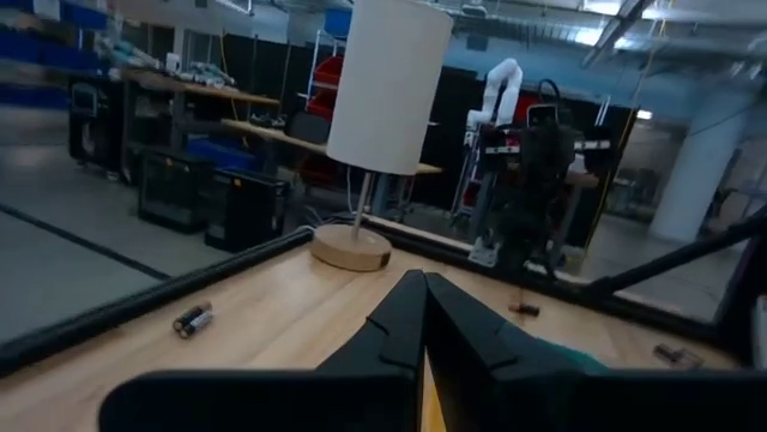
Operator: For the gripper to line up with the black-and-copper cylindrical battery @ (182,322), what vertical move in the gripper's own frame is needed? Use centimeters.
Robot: 17.9 centimetres down
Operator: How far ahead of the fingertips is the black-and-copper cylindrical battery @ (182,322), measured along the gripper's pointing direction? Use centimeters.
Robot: 24.0 centimetres
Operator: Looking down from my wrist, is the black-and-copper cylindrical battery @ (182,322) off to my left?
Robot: yes
